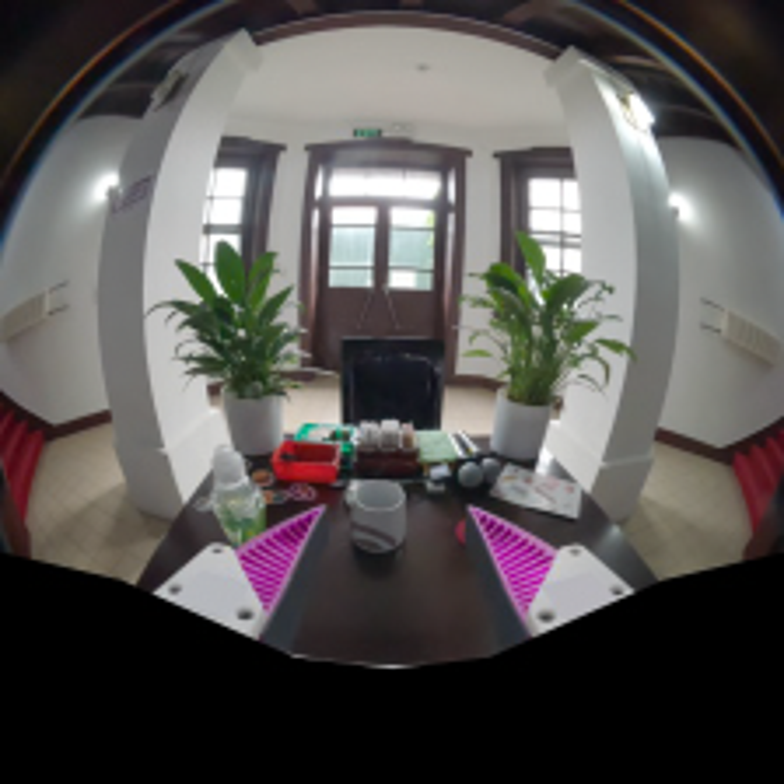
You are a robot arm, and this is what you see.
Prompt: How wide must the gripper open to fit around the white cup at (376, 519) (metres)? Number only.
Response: 0.082

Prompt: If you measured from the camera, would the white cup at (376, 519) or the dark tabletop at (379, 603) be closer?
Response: dark tabletop

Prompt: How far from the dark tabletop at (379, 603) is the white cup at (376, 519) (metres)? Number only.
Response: 0.133

